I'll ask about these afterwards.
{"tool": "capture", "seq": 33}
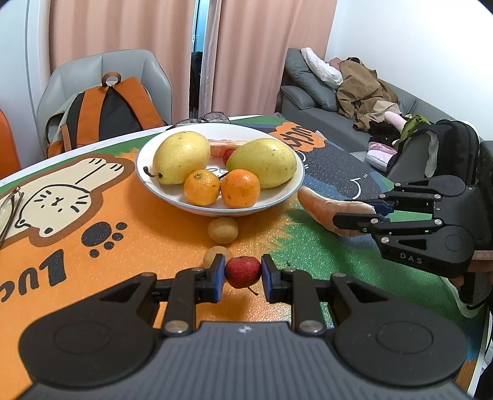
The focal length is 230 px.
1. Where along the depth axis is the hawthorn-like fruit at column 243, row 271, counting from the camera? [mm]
130
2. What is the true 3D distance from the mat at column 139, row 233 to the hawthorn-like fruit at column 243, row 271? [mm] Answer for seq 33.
135
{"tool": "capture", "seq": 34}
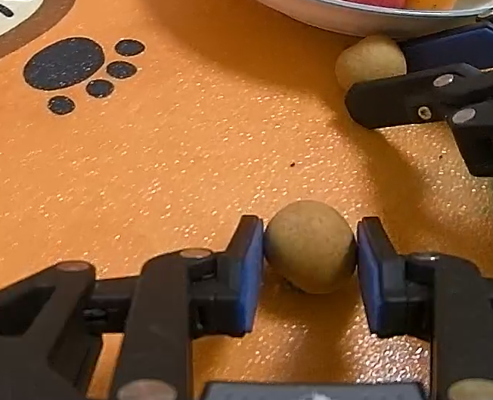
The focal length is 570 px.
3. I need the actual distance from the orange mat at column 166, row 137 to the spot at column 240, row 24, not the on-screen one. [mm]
77
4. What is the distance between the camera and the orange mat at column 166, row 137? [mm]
209
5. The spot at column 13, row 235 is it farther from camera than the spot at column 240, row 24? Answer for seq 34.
Nope
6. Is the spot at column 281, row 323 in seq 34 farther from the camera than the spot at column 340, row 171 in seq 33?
Nope
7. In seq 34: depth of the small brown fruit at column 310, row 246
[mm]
148
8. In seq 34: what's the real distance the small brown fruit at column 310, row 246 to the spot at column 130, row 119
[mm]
98
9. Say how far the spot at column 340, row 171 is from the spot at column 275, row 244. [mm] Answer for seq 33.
221
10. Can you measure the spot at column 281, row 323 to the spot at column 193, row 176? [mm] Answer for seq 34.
62
